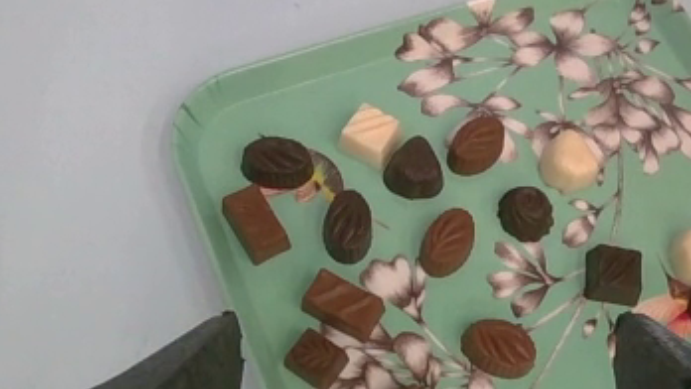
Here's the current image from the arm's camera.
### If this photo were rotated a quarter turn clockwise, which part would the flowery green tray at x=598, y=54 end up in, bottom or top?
bottom

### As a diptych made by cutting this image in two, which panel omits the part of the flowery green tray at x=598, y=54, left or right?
left

